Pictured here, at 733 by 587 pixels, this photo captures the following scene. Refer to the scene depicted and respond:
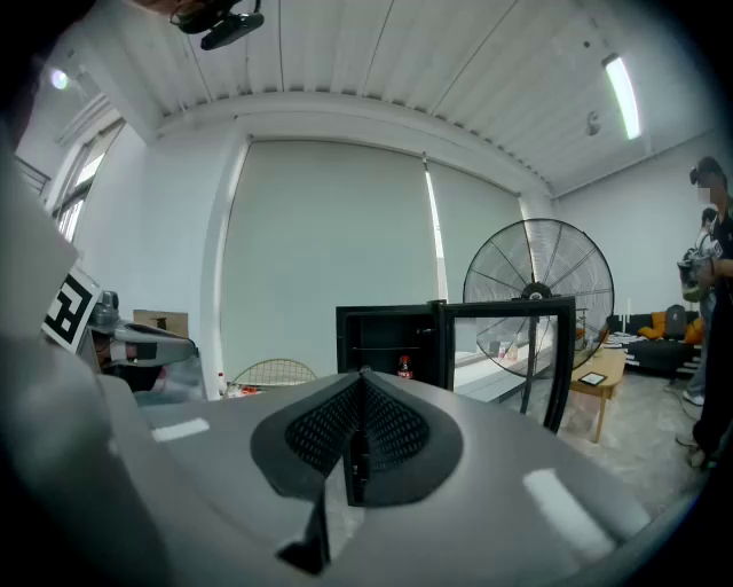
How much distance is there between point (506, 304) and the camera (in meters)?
0.39

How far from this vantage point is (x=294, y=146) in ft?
4.35

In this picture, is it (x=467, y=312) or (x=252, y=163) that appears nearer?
(x=467, y=312)

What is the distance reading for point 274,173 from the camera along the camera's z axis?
1.25m

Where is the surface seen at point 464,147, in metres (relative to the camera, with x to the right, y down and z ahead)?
(1.250, -1.664, 1.538)

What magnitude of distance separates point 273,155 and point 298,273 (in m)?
1.18

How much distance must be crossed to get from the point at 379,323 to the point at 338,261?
70.6 centimetres

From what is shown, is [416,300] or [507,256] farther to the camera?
[416,300]

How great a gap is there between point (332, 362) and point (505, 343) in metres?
1.06

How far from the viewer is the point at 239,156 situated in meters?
1.17

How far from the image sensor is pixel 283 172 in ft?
4.18

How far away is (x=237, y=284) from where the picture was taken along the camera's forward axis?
1111 mm

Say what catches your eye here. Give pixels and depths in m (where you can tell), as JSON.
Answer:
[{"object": "small black fridge", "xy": [387, 336], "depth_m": 0.703}, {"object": "large floor fan", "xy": [538, 282]}, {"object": "soda bottle", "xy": [404, 368], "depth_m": 0.692}, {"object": "low wooden table", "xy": [601, 377]}]

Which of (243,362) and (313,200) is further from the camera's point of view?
(313,200)

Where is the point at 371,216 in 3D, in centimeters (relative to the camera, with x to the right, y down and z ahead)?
(10.1, -59.2, 138.2)

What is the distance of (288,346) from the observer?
3.716 ft

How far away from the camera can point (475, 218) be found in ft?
5.46

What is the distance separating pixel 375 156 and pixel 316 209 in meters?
0.87
